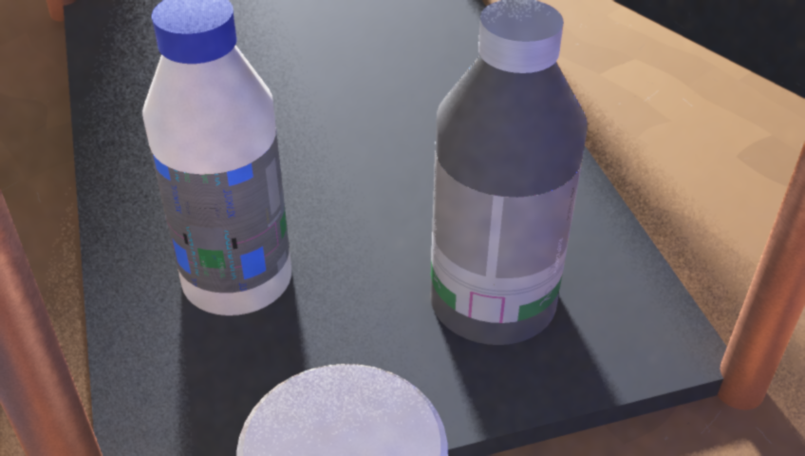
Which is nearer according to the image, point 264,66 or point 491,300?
point 491,300

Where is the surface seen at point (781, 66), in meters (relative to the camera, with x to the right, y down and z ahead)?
(0.331, -0.141, 0.819)

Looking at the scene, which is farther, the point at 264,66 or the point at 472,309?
the point at 264,66

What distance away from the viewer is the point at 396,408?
26.8 cm

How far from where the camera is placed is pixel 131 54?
1.927ft

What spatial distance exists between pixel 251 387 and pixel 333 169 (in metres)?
0.15

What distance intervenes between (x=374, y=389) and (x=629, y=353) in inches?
7.04

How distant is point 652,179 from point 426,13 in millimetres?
198

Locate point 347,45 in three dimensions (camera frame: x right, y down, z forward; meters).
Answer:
(-0.035, -0.116, 0.596)

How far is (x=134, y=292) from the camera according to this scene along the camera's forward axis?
1.445 ft

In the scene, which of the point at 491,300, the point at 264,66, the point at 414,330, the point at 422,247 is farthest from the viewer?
the point at 264,66

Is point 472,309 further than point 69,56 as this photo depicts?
No

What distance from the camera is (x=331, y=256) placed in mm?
458

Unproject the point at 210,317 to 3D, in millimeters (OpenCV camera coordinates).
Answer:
(-88, 41, 429)

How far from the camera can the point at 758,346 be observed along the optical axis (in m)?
0.38

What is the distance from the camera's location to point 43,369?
0.885ft

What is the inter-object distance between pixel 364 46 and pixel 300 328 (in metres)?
0.23

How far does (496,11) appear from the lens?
34.3cm

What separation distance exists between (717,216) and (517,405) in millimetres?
177

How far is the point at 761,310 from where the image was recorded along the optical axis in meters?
0.37

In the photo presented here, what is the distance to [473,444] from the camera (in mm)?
381

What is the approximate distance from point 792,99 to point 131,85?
40.2cm

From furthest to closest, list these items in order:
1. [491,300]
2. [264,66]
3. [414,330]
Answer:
[264,66] → [414,330] → [491,300]
